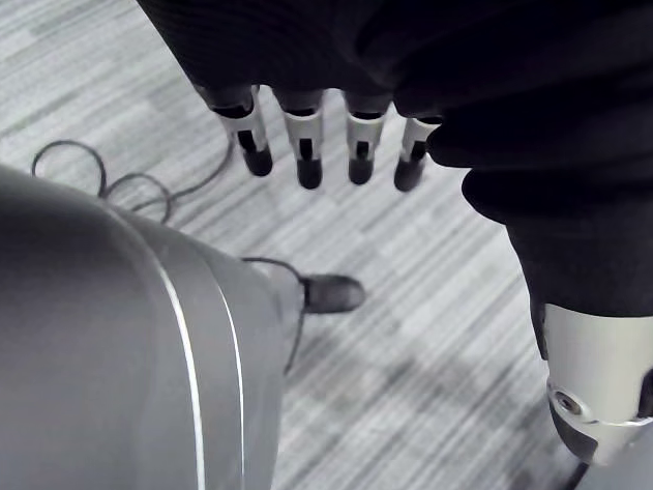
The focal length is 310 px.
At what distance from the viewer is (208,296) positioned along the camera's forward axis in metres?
0.14

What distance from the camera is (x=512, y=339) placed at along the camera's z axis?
23.09 inches

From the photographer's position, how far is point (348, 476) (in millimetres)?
496

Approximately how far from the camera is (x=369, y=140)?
145mm

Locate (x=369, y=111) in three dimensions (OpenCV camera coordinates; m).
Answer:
(0.017, -0.050, 0.120)

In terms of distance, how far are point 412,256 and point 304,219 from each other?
0.21m

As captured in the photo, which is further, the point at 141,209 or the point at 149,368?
the point at 141,209

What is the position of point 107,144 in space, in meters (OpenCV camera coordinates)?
(-0.376, -0.171, 0.556)

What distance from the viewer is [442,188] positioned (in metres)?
0.63

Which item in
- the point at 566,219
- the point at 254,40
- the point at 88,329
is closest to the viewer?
the point at 566,219

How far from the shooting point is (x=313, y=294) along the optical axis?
544mm

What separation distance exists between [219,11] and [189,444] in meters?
0.13

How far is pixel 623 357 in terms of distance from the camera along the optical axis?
0.08 meters

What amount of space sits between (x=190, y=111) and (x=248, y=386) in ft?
1.89

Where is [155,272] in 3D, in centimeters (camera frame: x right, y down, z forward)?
(-6.7, 1.1, 12.6)

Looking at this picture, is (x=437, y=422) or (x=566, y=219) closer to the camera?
(x=566, y=219)

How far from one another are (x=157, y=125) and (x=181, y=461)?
60.2 centimetres

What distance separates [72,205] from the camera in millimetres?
122

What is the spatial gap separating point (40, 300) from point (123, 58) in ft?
2.23

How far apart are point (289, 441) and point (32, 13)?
34.90 inches

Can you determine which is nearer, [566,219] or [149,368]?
[566,219]

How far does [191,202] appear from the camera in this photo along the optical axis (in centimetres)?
55.1

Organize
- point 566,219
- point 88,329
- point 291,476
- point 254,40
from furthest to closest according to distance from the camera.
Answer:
point 291,476, point 88,329, point 254,40, point 566,219
